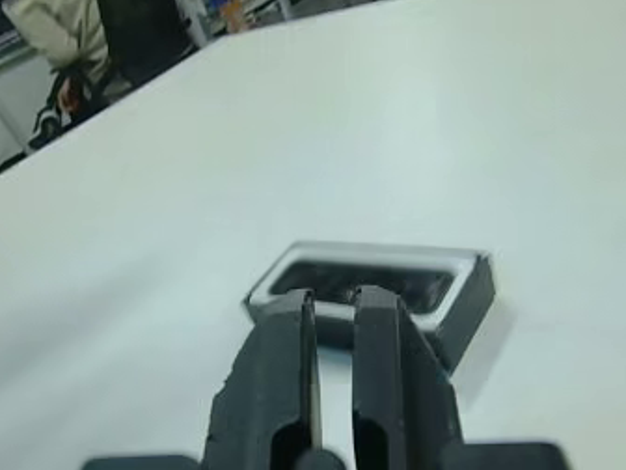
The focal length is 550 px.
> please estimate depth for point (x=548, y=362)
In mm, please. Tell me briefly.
191 mm.
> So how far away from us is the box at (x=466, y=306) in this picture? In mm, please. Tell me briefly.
Its depth is about 212 mm.
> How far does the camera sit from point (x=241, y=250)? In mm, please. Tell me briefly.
I'd say 349 mm.
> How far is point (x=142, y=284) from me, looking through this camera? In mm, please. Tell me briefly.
I'd say 360 mm.
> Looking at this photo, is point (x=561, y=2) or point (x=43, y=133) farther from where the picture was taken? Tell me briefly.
Point (x=43, y=133), by depth.
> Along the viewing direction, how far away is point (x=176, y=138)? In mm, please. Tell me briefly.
The depth is 610 mm.
